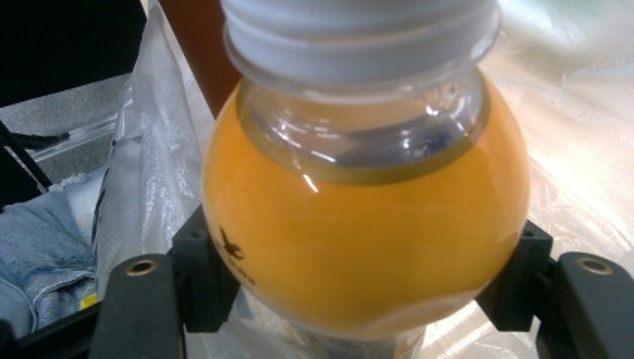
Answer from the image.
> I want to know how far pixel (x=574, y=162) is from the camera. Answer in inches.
8.0 inches
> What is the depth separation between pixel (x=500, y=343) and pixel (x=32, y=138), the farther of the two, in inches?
41.8 inches
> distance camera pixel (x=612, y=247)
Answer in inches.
6.7 inches
